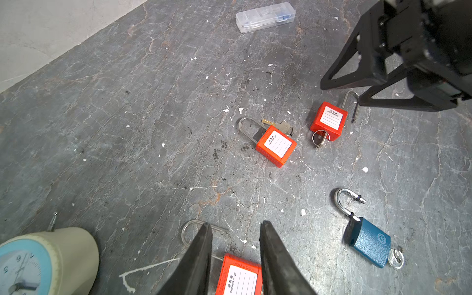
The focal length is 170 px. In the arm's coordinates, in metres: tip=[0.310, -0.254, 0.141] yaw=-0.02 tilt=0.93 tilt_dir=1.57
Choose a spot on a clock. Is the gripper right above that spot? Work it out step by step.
Clock: pixel (38, 260)
Spot straight below the gripper: (236, 231)
Gap right in the image ≈ -0.181 m
Gap up in the image ≈ -0.020 m
Image right, in the arm's axes = (cos(yaw), sin(yaw)) = (cos(-0.02), sin(-0.02)) = (1.000, -0.020)
Image up, in the arm's axes = (-sin(yaw), cos(yaw)) = (0.020, 1.000)
Move = gap right * image right + gap up * image up = -0.181 * (1.000, -0.020) + (-0.020) * (0.020, 1.000) = (-0.181, -0.016) m
Target = tip + move = (0.310, -0.254) + (-0.181, -0.016) = (0.129, -0.270) m
Length of the move = sqrt((-0.181)^2 + (-0.016)^2) = 0.182 m
Lined up (within 0.02 m)? 0.182 >= 0.02, so no
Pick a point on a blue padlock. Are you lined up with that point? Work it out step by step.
Blue padlock: pixel (367, 243)
Spot straight below the gripper: (236, 231)
Gap right in the image ≈ 0.152 m
Gap up in the image ≈ -0.012 m
Image right, in the arm's axes = (cos(yaw), sin(yaw)) = (cos(-0.02), sin(-0.02)) = (1.000, -0.020)
Image up, in the arm's axes = (-sin(yaw), cos(yaw)) = (0.020, 1.000)
Move = gap right * image right + gap up * image up = 0.152 * (1.000, -0.020) + (-0.012) * (0.020, 1.000) = (0.152, -0.015) m
Target = tip + move = (0.310, -0.254) + (0.152, -0.015) = (0.462, -0.269) m
Length of the move = sqrt(0.152^2 + (-0.015)^2) = 0.153 m
Lined up (within 0.02 m)? 0.153 >= 0.02, so no
